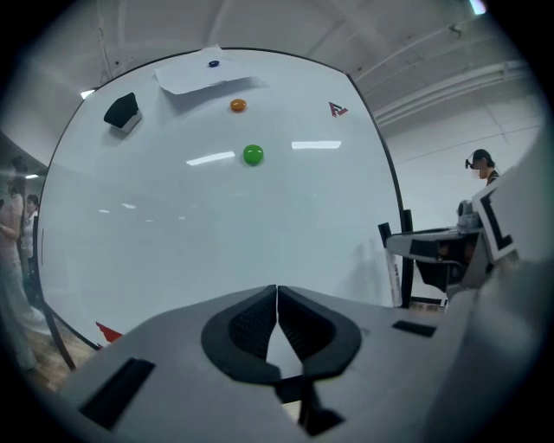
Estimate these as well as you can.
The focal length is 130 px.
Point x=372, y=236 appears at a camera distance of 0.22 meters.
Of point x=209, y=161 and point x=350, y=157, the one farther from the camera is point x=350, y=157.
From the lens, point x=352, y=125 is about 0.25 meters away.
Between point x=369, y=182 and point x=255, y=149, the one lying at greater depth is point x=369, y=182.
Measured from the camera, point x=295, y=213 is 0.19 meters away.
